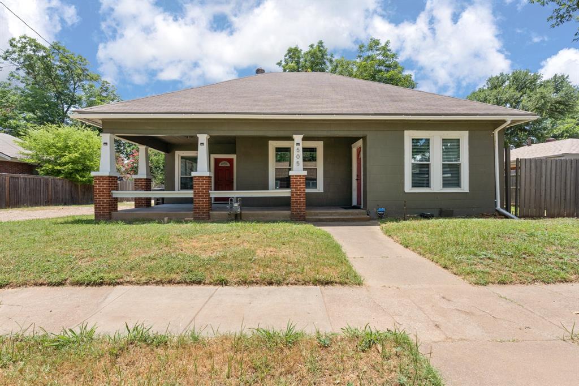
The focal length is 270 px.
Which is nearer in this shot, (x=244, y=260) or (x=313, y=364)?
(x=313, y=364)

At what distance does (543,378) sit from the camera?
198 cm

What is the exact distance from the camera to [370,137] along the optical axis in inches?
356

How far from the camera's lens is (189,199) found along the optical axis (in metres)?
13.3

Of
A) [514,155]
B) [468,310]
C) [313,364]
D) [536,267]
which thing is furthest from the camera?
[514,155]

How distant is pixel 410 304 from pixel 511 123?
9.24 meters

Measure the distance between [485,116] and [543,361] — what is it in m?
8.32

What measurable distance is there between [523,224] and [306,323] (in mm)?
6627

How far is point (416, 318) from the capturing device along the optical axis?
2873 mm

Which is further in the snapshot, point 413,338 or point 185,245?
point 185,245

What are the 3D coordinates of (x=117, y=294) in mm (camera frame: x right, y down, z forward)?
(-2205, 1297, 3512)

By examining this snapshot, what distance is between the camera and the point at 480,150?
9.13m

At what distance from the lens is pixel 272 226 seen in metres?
6.94

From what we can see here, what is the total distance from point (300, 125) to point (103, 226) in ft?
20.6

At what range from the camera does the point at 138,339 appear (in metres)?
2.40

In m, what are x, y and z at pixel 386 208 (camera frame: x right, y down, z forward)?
(3.22, 0.52, 9.08)

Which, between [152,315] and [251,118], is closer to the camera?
[152,315]

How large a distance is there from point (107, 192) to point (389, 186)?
9096mm

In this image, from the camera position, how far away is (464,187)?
9.15 m

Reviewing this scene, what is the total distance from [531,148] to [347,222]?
71.3ft

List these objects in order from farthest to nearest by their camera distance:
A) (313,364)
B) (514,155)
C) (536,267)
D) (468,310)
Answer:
1. (514,155)
2. (536,267)
3. (468,310)
4. (313,364)

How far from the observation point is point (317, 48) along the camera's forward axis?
83.1 ft

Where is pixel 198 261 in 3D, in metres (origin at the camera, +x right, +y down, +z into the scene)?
(-1.45, 1.09, 4.33)
